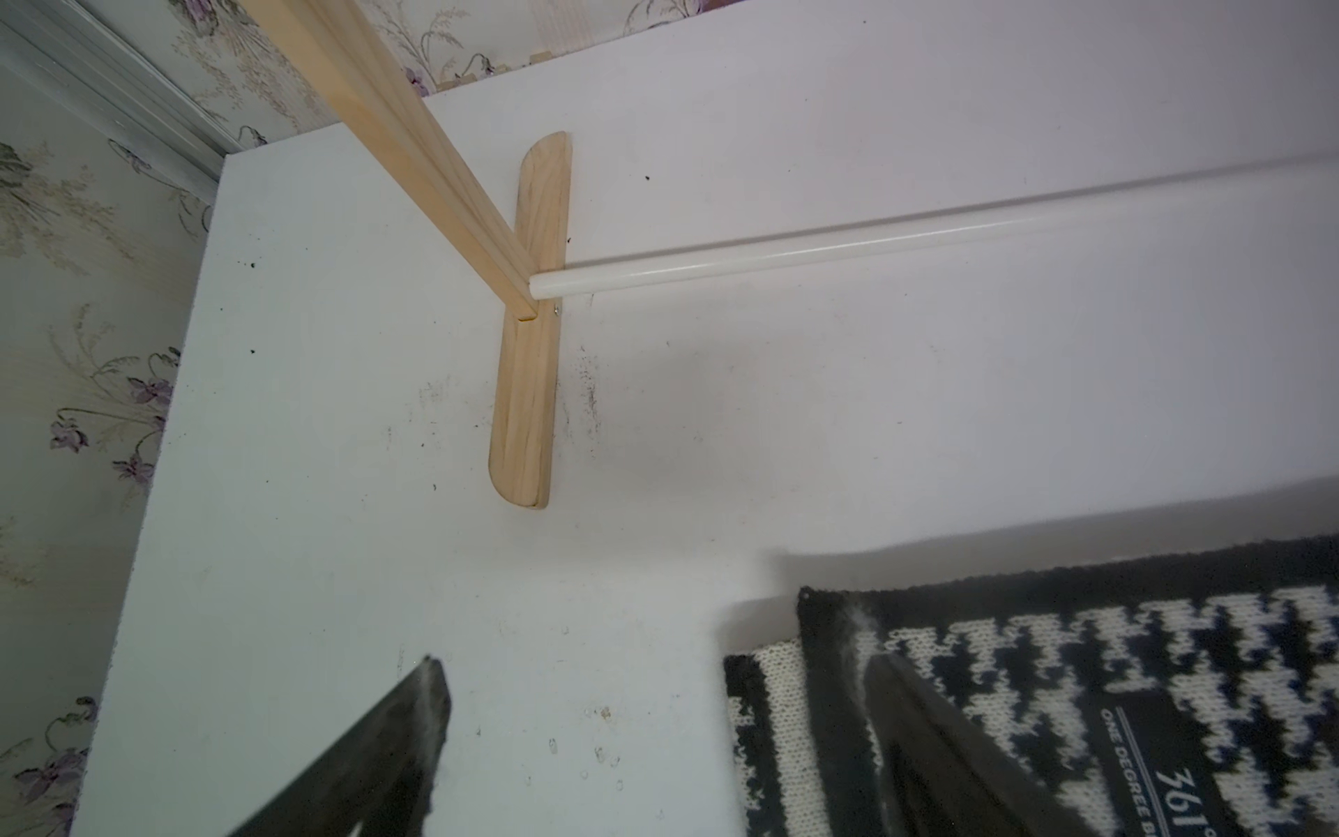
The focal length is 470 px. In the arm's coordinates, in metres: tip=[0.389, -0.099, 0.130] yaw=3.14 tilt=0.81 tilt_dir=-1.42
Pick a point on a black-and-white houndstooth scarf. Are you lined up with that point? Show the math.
Black-and-white houndstooth scarf: pixel (1215, 629)
Where the gripper would land if lowered straight down: (705, 626)
Gap right in the image ≈ 0.176 m
Gap up in the image ≈ 0.002 m
Image right, in the arm's axes = (cos(yaw), sin(yaw)) = (cos(3.14), sin(3.14)) = (-1.000, 0.002)
Image up, in the arm's axes = (-sin(yaw), cos(yaw)) = (-0.002, -1.000)
Move = gap right * image right + gap up * image up = 0.176 * (-1.000, 0.002) + 0.002 * (-0.002, -1.000) = (-0.176, -0.002) m
Goal = tip + move = (0.389, -0.099) + (-0.176, -0.002) = (0.213, -0.101) m
Length of the move = sqrt((-0.176)^2 + (-0.002)^2) = 0.176 m
Lined up (within 0.02 m)? 0.176 >= 0.02, so no
